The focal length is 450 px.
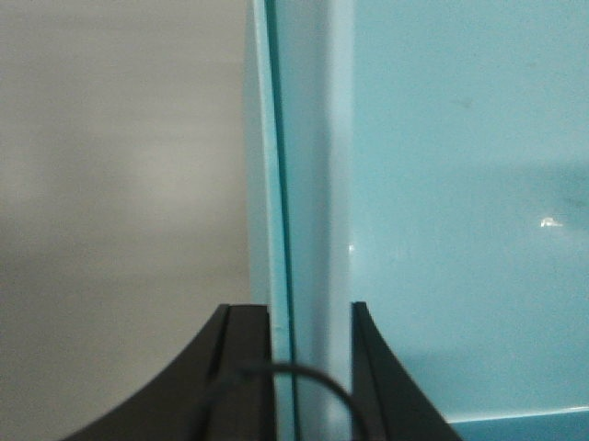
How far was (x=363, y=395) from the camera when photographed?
7.5 centimetres

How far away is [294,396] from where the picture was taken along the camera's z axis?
0.311 feet

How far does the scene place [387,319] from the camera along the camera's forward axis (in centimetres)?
20.4

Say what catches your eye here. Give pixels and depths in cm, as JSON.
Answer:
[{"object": "pale sky-blue bin", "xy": [442, 183], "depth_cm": 20.1}]

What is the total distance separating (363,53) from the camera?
19.2cm

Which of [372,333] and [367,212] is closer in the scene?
[372,333]

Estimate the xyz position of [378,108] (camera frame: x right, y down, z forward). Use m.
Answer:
(0.041, -0.040, 0.197)

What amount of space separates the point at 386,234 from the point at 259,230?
0.066 metres

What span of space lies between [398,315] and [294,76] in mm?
143

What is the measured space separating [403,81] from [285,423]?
0.148 m

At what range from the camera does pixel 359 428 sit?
0.069 m

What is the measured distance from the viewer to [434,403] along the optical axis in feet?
0.687

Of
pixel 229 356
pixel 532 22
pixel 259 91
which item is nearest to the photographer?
pixel 229 356

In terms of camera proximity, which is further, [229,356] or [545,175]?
[545,175]

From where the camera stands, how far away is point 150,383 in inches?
3.03

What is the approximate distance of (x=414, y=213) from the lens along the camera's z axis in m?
0.201

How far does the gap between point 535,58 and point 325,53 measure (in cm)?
16.7

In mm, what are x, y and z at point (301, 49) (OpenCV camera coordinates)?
(3, -29, 86)
